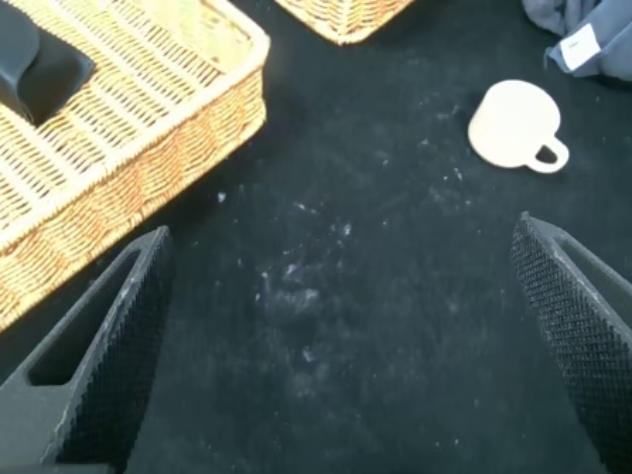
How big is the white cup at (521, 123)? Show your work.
Physical span ≈ 6.4 cm
Endpoints: (515, 167), (527, 82)
Apparent span = sqrt((527 - 515)^2 + (167 - 82)^2) = 86 px
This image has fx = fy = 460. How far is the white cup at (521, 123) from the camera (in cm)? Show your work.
Distance from the camera = focal length * physical span / apparent span = 460 * 6.4 / 86 = 34.2 cm
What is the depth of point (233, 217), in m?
0.316
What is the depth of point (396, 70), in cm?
38.8
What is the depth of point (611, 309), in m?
0.088
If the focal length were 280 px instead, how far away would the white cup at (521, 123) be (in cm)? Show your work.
Distance from the camera = focal length * physical span / apparent span = 280 * 6.4 / 86 = 20.8 cm
